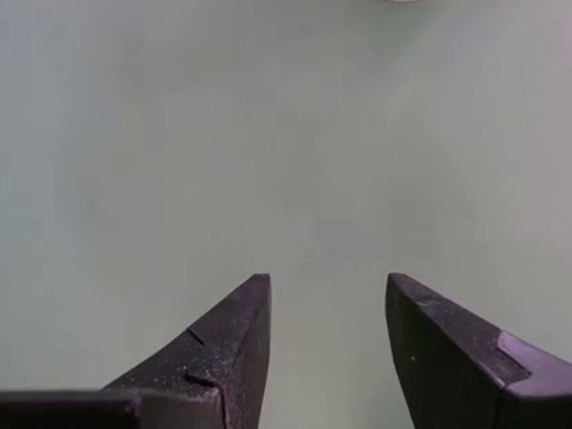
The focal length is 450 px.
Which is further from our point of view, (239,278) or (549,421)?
(239,278)

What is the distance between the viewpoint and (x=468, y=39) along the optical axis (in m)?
0.21

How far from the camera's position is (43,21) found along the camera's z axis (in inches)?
8.89

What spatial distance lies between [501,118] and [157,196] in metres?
0.17

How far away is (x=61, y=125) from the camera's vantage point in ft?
0.73

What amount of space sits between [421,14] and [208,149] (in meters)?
0.12

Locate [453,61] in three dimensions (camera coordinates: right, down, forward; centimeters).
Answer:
(7.9, -7.2, 21.2)

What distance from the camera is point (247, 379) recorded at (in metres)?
0.07

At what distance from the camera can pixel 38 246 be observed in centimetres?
22.2

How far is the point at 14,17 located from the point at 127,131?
8.1 cm

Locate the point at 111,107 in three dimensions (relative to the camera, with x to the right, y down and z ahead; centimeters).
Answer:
(-8.4, -5.2, 22.2)

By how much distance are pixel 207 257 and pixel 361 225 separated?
0.07 metres

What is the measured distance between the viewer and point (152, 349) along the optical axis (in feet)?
0.71

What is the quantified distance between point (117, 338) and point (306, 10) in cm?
18.2

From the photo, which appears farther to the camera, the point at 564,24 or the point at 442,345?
the point at 564,24

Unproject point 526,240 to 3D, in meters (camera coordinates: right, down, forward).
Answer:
(0.113, 0.012, 0.207)

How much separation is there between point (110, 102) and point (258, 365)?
17.9 cm

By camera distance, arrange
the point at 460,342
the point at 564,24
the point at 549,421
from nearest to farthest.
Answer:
the point at 549,421 → the point at 460,342 → the point at 564,24

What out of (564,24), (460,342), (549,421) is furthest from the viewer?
(564,24)

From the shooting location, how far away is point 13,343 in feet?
0.73

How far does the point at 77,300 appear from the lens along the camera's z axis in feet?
0.72

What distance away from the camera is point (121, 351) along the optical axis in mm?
218

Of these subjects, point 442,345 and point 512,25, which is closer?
point 442,345
